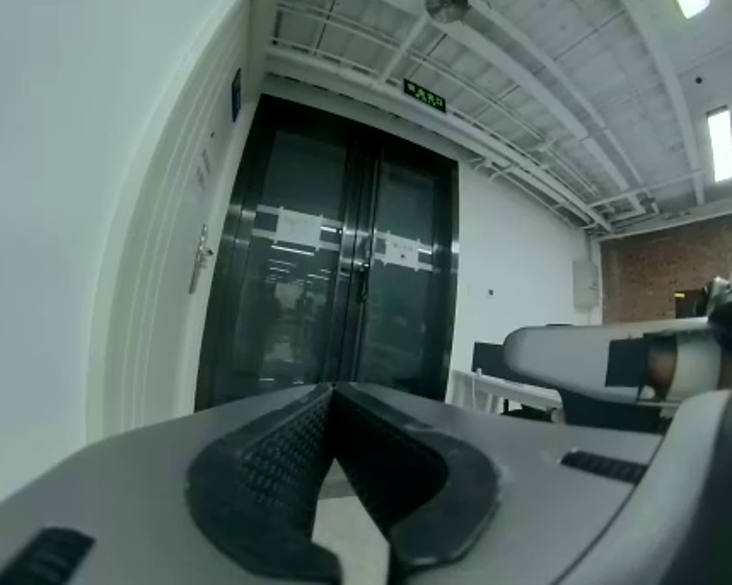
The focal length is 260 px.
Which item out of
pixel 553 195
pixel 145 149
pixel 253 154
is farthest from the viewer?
pixel 553 195

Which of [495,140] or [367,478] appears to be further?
[495,140]

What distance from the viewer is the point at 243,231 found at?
5.089 ft

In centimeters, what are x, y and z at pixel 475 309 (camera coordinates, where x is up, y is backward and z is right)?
(-16.3, -227.0, 97.9)

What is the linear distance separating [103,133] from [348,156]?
1.908m

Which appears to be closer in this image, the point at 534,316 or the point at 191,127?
the point at 191,127

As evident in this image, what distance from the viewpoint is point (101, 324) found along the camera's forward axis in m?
0.281

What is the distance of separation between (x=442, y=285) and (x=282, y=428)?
224.3cm

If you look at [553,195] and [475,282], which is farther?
[553,195]

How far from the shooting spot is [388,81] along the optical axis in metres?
1.446

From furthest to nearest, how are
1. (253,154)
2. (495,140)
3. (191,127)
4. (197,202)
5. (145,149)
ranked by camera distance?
(495,140)
(253,154)
(197,202)
(191,127)
(145,149)

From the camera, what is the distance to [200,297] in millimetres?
1177

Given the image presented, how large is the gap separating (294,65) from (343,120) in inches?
22.82

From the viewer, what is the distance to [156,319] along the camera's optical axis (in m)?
0.654

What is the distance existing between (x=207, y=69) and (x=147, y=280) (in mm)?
651

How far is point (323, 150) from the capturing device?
5.888 feet

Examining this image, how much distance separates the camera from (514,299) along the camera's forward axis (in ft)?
8.284

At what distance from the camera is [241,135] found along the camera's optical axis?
3.954 ft

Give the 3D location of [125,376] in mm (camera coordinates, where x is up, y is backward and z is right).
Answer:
(-231, -473, -587)

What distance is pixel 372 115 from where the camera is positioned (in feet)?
6.107

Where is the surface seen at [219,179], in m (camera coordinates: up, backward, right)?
(0.576, -1.111, -0.753)

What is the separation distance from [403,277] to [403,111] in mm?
1319

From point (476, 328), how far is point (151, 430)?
8.144 ft
